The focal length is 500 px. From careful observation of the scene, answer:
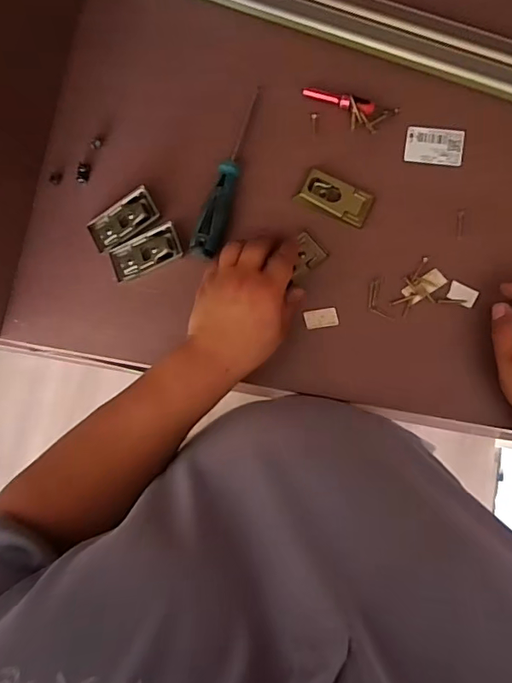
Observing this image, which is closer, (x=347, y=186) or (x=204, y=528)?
(x=204, y=528)

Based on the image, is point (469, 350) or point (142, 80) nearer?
point (469, 350)

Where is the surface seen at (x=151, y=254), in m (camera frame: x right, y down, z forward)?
(-0.116, -0.096, 0.550)

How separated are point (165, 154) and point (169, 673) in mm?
543

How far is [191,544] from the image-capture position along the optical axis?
0.299 m

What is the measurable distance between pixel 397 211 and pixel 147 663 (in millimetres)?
467

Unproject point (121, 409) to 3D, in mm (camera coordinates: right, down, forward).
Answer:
(-118, 60, 436)

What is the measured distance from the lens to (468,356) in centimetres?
50.2

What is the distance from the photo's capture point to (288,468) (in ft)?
1.216

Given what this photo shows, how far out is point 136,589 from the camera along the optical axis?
10.27 inches

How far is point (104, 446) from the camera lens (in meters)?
0.413

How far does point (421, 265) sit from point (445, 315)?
0.059 metres

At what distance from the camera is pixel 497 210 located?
0.526 meters

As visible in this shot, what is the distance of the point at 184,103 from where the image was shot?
2.010 ft

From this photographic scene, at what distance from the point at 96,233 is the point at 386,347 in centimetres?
34.8

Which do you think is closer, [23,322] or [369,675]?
[369,675]

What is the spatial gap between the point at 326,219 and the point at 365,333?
130 millimetres

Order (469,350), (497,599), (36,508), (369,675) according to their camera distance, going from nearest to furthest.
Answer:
1. (369,675)
2. (497,599)
3. (36,508)
4. (469,350)

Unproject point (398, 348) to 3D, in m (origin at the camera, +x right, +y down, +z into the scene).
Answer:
(0.148, 0.008, 0.518)

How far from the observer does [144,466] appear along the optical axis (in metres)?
0.431

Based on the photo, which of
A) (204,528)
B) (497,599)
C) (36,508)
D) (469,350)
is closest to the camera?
(497,599)

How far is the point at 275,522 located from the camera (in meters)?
0.311

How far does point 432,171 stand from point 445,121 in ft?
0.182
